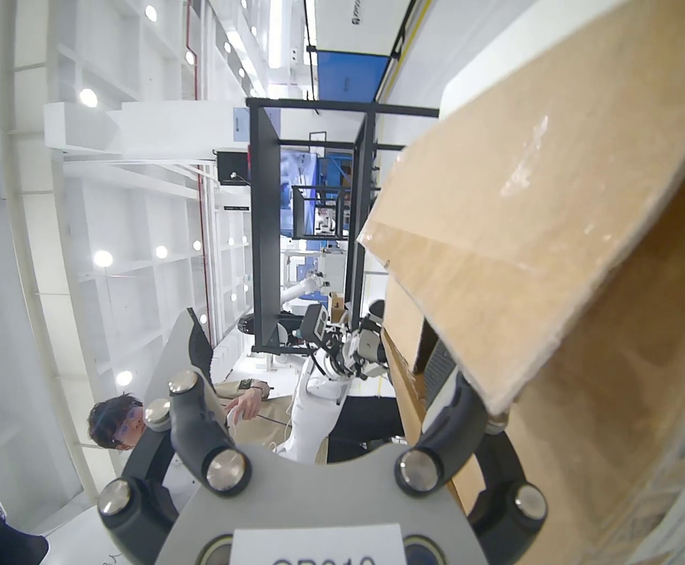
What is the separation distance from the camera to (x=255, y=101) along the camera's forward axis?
69.7 centimetres

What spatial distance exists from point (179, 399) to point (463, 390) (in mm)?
80

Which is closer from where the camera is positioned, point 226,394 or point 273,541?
point 273,541

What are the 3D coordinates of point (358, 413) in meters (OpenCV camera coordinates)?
(0.080, 0.470, 0.910)

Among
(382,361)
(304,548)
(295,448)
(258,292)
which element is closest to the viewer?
(304,548)

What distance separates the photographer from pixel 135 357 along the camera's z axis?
160.79 inches

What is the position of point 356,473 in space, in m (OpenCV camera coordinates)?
(0.005, 0.045, 0.059)

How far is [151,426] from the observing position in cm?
7.1

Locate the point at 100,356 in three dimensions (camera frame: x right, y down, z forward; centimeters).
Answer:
(-327.6, 106.2, 348.9)

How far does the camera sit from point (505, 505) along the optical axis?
0.06m

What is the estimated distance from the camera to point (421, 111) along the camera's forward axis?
0.73 m

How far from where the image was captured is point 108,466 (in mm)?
2984

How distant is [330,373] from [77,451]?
438.9 cm

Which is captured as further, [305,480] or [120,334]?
[120,334]

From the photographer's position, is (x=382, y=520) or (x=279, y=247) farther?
(x=279, y=247)

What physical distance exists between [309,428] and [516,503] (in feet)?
1.91

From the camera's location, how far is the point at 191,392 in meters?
0.07

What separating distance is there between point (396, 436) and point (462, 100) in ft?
3.23

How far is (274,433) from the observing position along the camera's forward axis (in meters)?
0.84

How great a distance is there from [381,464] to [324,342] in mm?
411

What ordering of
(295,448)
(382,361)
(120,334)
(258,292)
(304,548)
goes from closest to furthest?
(304,548), (382,361), (295,448), (258,292), (120,334)

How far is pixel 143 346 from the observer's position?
427.0cm

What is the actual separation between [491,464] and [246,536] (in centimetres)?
6.8
